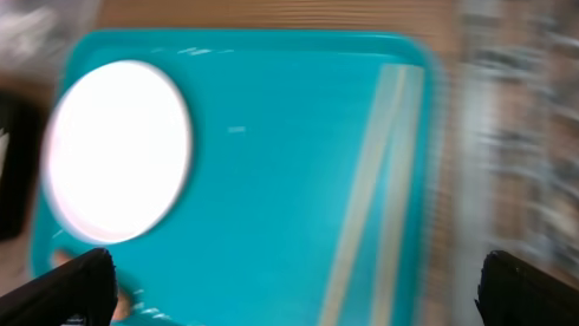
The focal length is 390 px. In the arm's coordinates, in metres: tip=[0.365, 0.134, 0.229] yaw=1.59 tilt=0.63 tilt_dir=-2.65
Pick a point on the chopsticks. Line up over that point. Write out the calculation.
Chopsticks: at (370, 196)
Where the gripper would land: (387, 205)
Gap right in the image ≈ -0.014 m
Gap up in the image ≈ 0.006 m
Image right, in the arm's axes = (cos(yaw), sin(yaw)) = (cos(1.59), sin(1.59)) = (-0.019, 1.000)
Image up, in the arm's axes = (-sin(yaw), cos(yaw)) = (-1.000, -0.019)
Move = gap right × image right + gap up × image up = -0.014 × (-0.019, 1.000) + 0.006 × (-1.000, -0.019) = (-0.006, -0.014) m
Goal = tip + move = (0.365, 0.134) + (-0.006, -0.014) = (0.359, 0.120) m
Length of the move = √((-0.006)² + (-0.014)²) = 0.015 m
Lined up before the move (within 0.02 m)? 0.015 < 0.02, so yes
